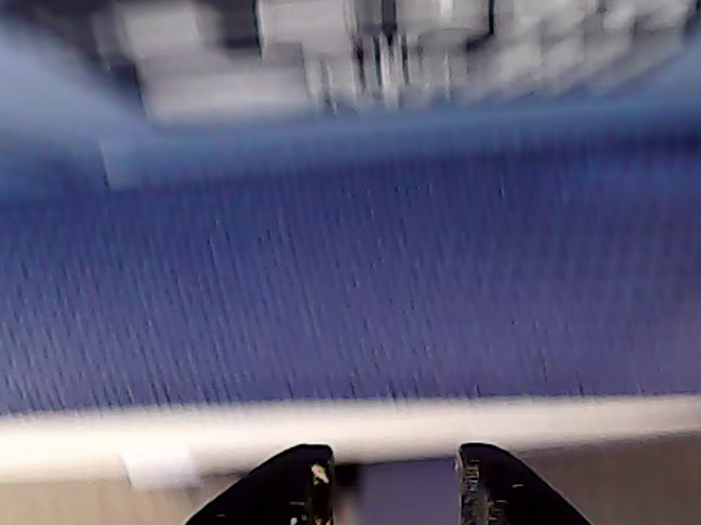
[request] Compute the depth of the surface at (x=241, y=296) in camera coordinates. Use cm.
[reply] 31.3 centimetres
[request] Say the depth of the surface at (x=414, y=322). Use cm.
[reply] 31.4 centimetres
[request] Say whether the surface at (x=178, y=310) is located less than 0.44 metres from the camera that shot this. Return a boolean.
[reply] true
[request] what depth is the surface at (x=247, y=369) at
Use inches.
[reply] 12.5 inches
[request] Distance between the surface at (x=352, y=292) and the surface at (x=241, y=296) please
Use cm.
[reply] 3.7 centimetres
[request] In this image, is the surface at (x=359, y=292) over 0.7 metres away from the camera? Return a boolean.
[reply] false
